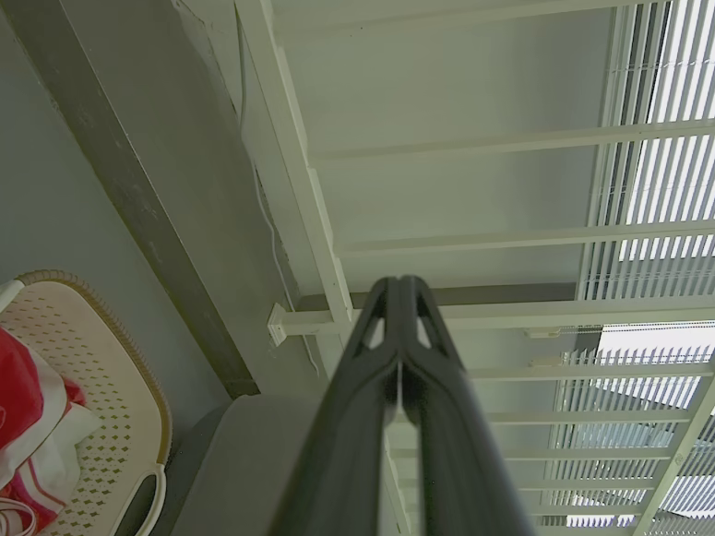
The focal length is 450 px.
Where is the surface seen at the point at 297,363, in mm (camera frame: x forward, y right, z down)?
(1175, -152, 244)

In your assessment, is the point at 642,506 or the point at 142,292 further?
the point at 642,506

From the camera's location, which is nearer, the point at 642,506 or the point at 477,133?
the point at 477,133

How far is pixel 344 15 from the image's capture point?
819mm

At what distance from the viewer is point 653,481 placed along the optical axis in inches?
48.79

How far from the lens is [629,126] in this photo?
0.645 m

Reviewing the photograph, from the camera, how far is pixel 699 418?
1021 millimetres

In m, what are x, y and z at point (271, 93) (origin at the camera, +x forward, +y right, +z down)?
(0.679, -0.127, -0.259)

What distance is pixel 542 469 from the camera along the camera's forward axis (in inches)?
55.95

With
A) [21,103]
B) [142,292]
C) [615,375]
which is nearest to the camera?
[21,103]

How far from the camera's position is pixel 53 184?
58.0 cm

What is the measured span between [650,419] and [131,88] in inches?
54.12

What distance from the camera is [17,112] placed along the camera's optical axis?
53.8 centimetres

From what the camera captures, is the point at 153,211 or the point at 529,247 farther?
the point at 529,247

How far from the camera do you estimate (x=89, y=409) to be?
54.9 cm

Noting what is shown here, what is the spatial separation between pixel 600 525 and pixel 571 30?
1.584 meters

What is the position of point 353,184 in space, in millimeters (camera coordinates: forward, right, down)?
(1083, -8, -200)

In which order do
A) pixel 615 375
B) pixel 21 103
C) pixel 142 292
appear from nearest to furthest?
pixel 21 103
pixel 142 292
pixel 615 375

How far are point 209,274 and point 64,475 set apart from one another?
36.4 cm

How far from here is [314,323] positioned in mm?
1019

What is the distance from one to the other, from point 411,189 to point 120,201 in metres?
0.625

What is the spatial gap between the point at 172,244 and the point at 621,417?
118.9cm

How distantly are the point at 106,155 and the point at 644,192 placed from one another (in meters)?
0.978
